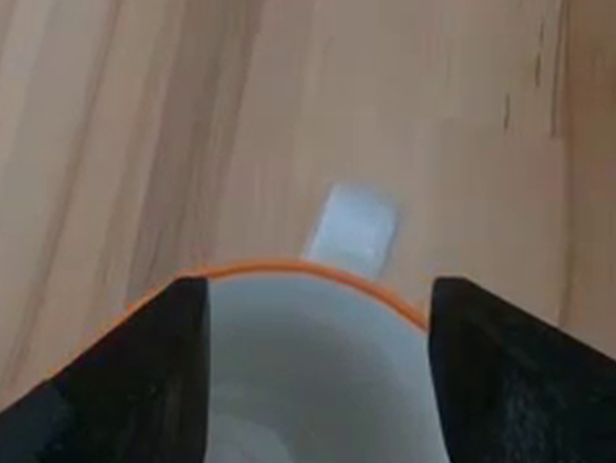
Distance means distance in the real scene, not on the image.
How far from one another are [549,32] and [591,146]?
0.152 feet

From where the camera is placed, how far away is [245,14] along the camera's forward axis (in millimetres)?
299

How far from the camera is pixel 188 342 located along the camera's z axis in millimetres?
87

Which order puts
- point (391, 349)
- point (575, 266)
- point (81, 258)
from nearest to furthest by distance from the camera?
point (391, 349), point (81, 258), point (575, 266)

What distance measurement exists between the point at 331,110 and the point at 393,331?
0.143 m

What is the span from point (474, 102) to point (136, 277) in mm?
133

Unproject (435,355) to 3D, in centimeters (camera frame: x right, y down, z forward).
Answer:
(1.5, 1.5, 10.6)

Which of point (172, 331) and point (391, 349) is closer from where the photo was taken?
point (172, 331)

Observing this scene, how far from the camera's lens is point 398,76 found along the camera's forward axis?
0.300 m

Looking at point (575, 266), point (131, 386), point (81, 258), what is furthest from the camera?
point (575, 266)

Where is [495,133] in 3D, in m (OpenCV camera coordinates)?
(0.065, -0.035, 0.298)

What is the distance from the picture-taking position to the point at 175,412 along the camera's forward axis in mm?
81

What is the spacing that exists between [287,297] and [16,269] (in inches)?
5.22

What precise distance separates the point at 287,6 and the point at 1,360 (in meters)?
0.156

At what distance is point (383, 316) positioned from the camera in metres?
0.164

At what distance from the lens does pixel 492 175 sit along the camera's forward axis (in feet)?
0.963

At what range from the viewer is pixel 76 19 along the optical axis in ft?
0.953

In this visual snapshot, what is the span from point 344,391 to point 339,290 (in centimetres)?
2.0

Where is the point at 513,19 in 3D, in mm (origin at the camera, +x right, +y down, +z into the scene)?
(76, -79, 312)

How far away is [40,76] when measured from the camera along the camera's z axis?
283 millimetres

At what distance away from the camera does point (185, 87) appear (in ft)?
0.947

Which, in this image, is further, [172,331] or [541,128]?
[541,128]

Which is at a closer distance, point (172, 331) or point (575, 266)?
point (172, 331)
